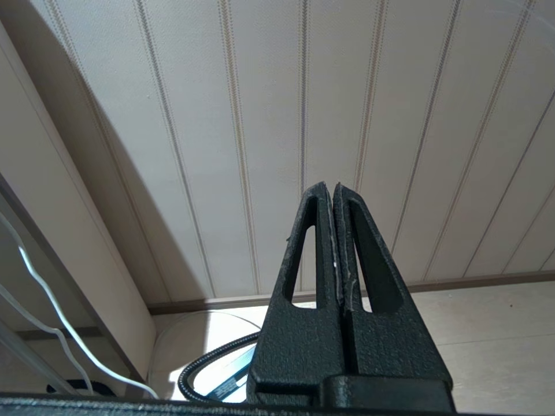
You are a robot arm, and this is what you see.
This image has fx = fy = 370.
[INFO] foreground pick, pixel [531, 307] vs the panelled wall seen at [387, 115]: the panelled wall seen at [387, 115]
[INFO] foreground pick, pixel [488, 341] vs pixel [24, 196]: pixel [24, 196]
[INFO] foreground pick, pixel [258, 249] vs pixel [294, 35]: pixel [294, 35]
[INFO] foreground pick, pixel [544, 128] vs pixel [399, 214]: pixel [544, 128]
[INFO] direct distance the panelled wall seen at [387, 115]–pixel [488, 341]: 712 mm
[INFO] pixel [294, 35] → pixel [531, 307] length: 983 mm
